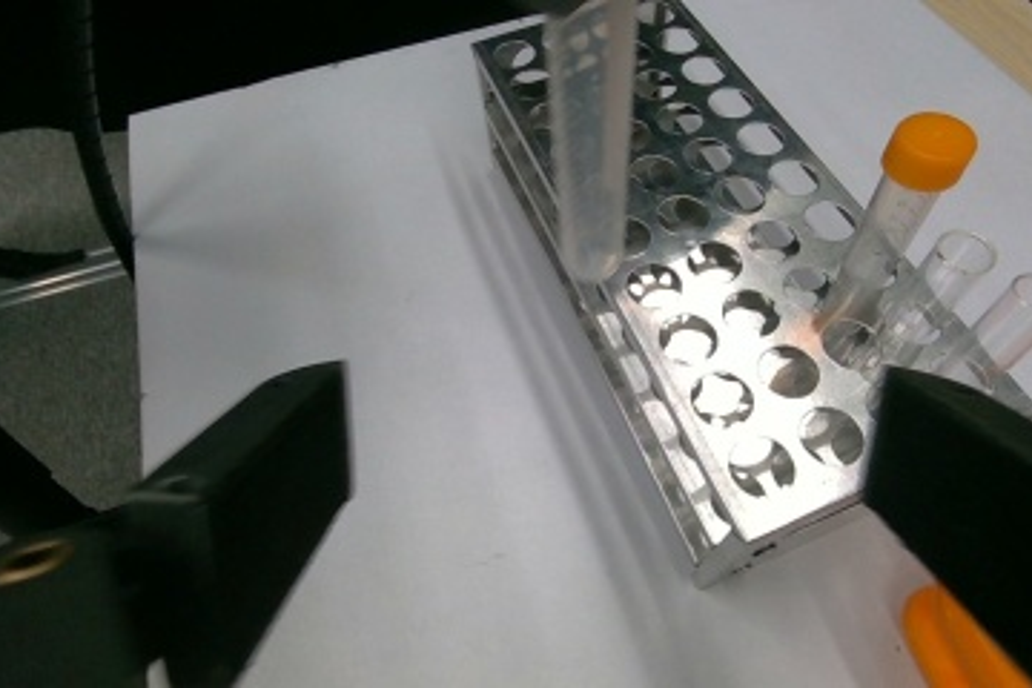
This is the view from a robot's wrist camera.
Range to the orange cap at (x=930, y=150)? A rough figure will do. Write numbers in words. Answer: Seventeen centimetres.
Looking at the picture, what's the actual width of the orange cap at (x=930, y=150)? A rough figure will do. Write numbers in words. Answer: Two centimetres.
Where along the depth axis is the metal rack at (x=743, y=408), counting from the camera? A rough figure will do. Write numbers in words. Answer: Nineteen centimetres.
